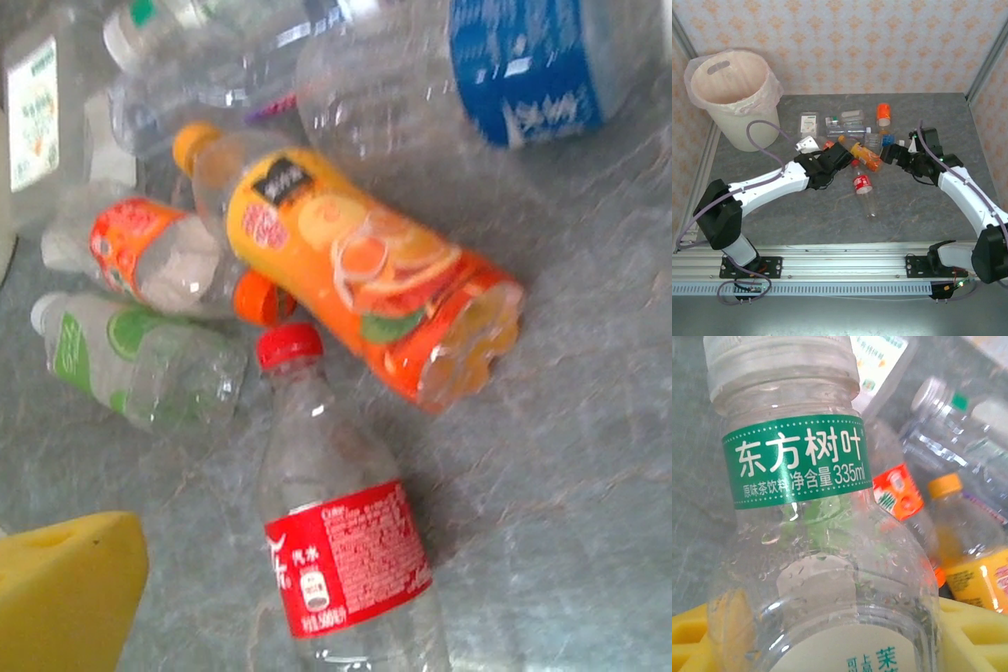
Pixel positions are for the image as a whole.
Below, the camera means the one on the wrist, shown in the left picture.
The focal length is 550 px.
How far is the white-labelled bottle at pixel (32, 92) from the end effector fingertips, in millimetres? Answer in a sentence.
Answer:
The distance from the fingertips to the white-labelled bottle at pixel (32, 92) is 414 mm.
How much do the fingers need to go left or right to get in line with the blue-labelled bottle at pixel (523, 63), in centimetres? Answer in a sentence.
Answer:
Taken left-right from the claw, the blue-labelled bottle at pixel (523, 63) is located 3.5 cm right.
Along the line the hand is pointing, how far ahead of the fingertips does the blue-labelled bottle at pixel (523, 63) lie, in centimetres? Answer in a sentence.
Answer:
To be level with the blue-labelled bottle at pixel (523, 63), the gripper must still advance 13.3 cm.
